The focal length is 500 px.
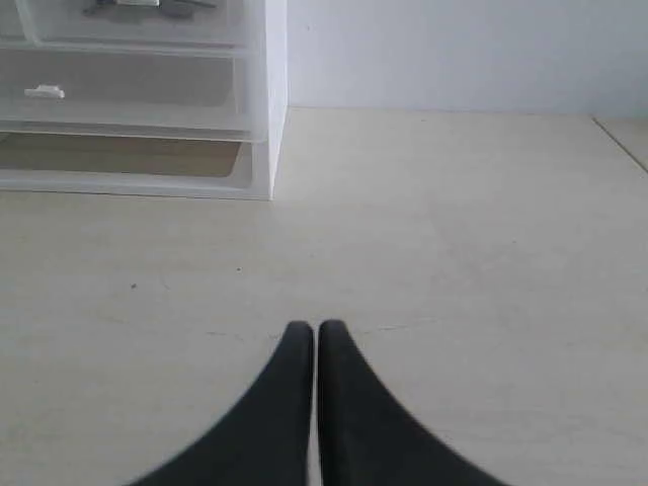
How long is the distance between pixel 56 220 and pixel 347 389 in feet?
1.392

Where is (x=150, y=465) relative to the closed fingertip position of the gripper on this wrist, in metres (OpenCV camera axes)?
(-0.088, 0.093, 0.138)

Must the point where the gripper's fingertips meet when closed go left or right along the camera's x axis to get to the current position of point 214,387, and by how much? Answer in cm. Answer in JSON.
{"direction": "left", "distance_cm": 6.4}

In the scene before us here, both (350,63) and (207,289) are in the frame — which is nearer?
(207,289)

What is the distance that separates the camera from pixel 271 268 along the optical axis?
390 millimetres

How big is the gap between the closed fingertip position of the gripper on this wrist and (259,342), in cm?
21.6

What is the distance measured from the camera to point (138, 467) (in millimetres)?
257

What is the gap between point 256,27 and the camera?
1.254 ft

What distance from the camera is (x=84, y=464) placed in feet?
0.846

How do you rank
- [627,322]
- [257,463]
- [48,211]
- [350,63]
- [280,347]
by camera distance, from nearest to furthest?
[257,463] < [280,347] < [627,322] < [48,211] < [350,63]

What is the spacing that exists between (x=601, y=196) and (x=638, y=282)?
5.24 inches

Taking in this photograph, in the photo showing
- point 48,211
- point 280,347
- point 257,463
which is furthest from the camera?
point 48,211

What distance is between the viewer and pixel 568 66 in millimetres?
613

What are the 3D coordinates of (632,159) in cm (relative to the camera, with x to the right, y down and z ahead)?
(34.7, -6.9, 56.5)

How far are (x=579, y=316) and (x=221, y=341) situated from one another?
0.817 feet

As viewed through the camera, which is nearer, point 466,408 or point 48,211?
point 466,408

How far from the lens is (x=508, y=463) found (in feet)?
0.863

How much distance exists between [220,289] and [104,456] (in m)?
0.135

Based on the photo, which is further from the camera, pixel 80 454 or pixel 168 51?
pixel 168 51

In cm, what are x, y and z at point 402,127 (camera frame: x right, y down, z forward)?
(10.0, -11.7, 62.2)

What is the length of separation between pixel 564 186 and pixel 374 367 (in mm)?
315

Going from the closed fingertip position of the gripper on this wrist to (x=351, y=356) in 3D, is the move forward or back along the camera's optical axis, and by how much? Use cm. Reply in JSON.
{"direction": "back", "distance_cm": 2.2}

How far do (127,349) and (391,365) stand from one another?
168 mm

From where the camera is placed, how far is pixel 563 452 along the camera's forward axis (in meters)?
0.269

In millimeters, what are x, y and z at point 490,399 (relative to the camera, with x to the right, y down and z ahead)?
(99, 105, 295)

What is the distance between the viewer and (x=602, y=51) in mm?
601

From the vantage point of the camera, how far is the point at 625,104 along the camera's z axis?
64.1 cm
